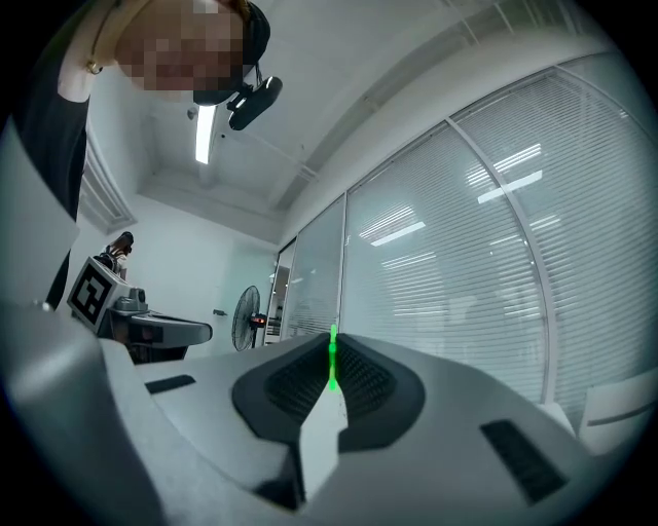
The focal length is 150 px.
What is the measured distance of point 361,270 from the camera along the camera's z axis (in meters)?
1.03

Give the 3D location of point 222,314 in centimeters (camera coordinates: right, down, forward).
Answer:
(-167.4, 85.2, 205.1)

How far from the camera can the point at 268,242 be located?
9.441ft

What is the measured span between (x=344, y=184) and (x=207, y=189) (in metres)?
2.83

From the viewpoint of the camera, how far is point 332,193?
5.586ft

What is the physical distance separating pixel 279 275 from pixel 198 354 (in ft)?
6.11

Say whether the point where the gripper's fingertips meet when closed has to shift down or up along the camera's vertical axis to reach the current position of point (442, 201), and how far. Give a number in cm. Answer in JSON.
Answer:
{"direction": "up", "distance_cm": 35.1}

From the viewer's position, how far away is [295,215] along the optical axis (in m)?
2.69

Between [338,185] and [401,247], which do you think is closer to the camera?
[401,247]

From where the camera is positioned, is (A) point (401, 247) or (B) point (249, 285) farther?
(B) point (249, 285)

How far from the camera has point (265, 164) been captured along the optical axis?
2346 mm

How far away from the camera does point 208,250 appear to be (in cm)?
221.5

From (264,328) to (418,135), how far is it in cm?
310.9

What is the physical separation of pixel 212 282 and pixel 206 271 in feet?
0.65

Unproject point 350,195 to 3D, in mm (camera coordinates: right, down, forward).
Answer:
(183, -614, 1417)

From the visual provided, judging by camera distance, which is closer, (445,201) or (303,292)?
(445,201)

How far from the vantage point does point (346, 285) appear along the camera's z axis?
1.10 metres

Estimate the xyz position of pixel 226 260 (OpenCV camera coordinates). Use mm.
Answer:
(-1767, 9, 2355)

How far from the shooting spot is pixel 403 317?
69.3cm

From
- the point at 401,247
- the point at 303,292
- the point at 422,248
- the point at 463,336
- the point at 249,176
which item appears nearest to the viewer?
the point at 463,336

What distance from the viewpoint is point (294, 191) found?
114.37 inches

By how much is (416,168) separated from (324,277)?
1091 mm

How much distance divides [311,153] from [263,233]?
1717mm

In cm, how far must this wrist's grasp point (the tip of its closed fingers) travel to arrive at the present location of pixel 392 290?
77.4

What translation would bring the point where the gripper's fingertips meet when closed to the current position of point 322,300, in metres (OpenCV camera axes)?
(-0.065, 0.290, 1.178)

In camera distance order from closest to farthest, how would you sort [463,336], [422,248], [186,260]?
[463,336]
[422,248]
[186,260]

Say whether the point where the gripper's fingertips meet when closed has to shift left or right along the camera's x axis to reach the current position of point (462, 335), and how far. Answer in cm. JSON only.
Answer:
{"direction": "right", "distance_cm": 51.1}
